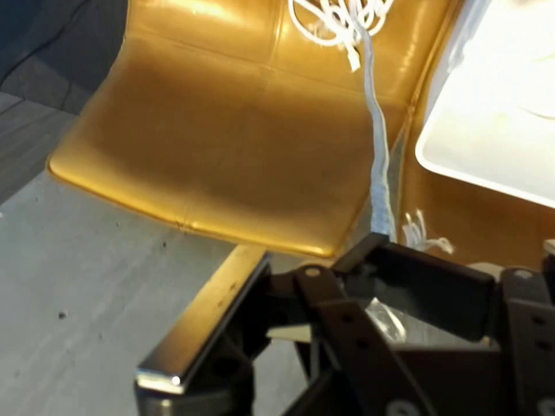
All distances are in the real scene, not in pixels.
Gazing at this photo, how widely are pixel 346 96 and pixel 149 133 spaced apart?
0.262 metres

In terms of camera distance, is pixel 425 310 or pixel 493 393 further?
pixel 425 310

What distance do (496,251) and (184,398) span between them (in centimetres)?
48.7

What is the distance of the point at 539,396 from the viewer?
6.8 cm

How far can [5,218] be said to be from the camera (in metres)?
0.594

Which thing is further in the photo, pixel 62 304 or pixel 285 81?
pixel 285 81

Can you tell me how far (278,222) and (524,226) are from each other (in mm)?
311

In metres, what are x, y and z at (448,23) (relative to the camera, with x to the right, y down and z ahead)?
(0.204, -0.221, 0.495)

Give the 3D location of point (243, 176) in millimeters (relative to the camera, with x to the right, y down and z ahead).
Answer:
(-39, -37, 497)

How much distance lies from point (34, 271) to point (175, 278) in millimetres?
167

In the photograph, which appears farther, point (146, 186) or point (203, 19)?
point (203, 19)

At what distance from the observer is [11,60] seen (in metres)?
1.767

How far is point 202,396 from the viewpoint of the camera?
0.083m

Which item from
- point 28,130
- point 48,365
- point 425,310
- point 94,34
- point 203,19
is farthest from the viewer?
point 28,130

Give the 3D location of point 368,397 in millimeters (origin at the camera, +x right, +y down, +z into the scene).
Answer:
(16, 33, 72)

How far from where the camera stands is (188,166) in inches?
19.87

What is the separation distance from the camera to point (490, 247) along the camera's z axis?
485 mm

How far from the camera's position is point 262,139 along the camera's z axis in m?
0.534

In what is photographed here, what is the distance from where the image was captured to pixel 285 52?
58.8 centimetres

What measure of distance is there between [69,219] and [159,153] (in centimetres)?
19.0

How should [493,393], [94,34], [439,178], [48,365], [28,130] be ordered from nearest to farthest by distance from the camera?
[493,393] → [48,365] → [439,178] → [94,34] → [28,130]

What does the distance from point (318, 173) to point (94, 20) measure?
1371 millimetres

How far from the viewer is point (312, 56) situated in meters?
0.578
